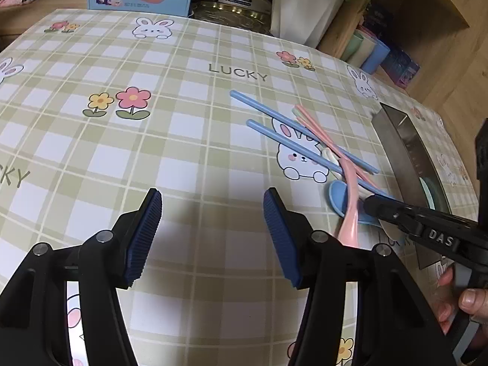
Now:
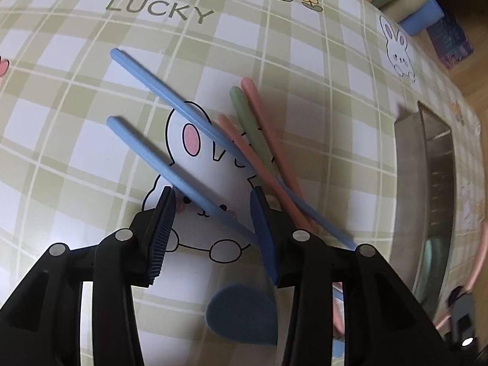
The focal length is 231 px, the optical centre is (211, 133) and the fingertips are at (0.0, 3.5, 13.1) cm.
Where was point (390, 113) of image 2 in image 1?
[367, 116]
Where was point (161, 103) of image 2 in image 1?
[265, 115]
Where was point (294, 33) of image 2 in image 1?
[307, 84]
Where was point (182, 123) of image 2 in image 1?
[278, 123]
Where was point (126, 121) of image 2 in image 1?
[255, 121]
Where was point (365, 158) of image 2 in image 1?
[361, 137]
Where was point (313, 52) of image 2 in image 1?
[319, 92]
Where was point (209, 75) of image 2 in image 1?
[280, 104]
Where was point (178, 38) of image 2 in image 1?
[258, 88]
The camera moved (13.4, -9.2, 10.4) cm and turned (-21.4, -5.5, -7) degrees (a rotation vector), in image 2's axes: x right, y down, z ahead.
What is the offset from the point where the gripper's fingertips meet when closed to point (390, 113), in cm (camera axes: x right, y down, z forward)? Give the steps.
In image 1: (367, 116)
Lens distortion: too large to triangulate
Depth by eye ~ 18.8 cm
Right of the camera ~ 18.9 cm
Down from the camera ~ -2.1 cm
From the fingertips = (right, down, depth) - fingertips = (18.9, -2.1, 18.8) - (0.0, 3.5, 13.1) = (18.9, -5.6, 5.7) cm
Would the fingertips close on that exact spot? no
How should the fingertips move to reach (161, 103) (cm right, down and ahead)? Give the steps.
In image 1: (265, 115)
Lens distortion: small
With the camera's turn undone = (265, 115) rotated by (21.4, 5.5, 7) degrees = (304, 29)
Disparity in x = 304 - 161 = 143 px
Pixels from centre = 304 - 211 = 93 px
Depth = (focal length * move right - pixels from centre * move ahead) / disparity = (231 * 13.4 - 93 * 10.4) / 143 = (3095.4 - 967.2) / 143 = 2128.2 / 143 = 14.9 cm
Right of the camera = (x - centre x) * depth / focal length = (161 - 211) * 14.9 / 231 = -3.2 cm
Down from the camera = (y - centre y) * depth / focal length = (103 - 133) * 14.9 / 231 = -1.9 cm
From the fingertips = (right, down, depth) - fingertips = (-3.2, -1.9, 14.9) - (0.0, 3.5, 13.1) = (-3.2, -5.4, 1.8) cm
Would the fingertips close on that exact spot? no
